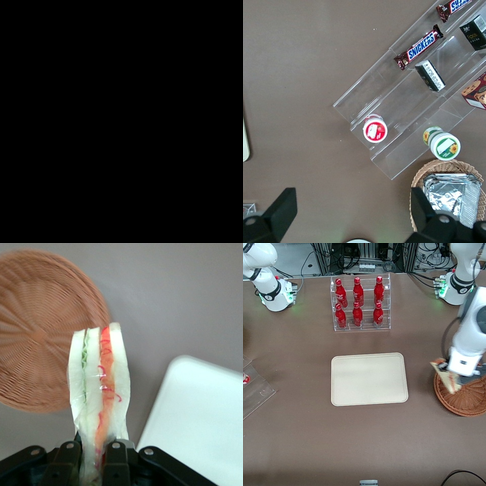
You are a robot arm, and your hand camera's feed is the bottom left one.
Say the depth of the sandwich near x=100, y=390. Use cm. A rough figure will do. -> ~15 cm
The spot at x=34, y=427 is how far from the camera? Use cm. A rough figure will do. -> ~44 cm
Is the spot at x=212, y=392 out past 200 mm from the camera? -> yes
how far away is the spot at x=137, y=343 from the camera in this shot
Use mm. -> ~404 mm
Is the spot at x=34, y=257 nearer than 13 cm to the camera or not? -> no
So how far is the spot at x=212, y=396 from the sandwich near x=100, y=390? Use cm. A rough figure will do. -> ~34 cm
